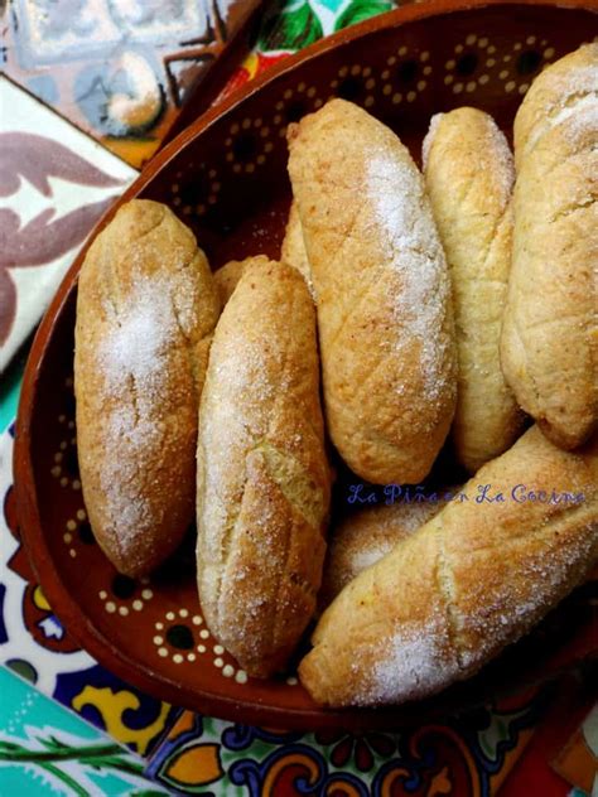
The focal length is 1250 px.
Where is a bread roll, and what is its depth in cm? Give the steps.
Position in the image: (261, 469)
Edge pixels: (257, 674), (269, 261)
Size in the image = sqrt((269 - 257)^2 + (674 - 261)^2) = 413 px
Actual size: about 12.5 cm
Distance = focal length * actual size / size in the image = 1250 * 12.5 / 413 = 37.8 cm
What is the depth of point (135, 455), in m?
0.390
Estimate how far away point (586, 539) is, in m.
0.367
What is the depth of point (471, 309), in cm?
39.2
